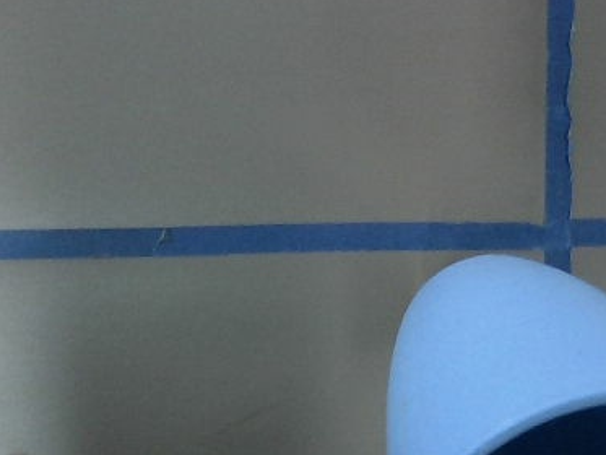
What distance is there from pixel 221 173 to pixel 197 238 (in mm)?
24

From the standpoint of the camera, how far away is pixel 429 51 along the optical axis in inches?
10.33

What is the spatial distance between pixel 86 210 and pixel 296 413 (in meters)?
0.10

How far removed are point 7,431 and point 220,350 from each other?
0.08 meters

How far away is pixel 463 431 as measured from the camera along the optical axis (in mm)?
132

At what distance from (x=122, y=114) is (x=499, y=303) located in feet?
0.48

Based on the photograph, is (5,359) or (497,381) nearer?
(497,381)

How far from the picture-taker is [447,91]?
0.26 meters

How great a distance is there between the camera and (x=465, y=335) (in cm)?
16.6

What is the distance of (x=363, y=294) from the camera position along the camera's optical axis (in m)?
0.26

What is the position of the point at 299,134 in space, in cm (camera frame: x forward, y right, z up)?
(26.2, -0.1, 3.2)

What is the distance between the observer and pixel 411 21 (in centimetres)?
26.2

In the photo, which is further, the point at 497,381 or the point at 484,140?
the point at 484,140

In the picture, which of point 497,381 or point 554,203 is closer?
point 497,381

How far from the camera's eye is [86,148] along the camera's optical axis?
260 millimetres

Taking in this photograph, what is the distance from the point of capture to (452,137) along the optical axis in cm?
26.3

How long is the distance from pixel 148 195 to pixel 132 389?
6.7cm

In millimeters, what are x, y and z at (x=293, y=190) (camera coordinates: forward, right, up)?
(262, -3, 13)

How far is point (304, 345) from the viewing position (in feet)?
0.86

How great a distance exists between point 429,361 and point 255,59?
13.6cm

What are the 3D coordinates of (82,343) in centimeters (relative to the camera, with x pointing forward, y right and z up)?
(26.1, -7.6, -4.0)
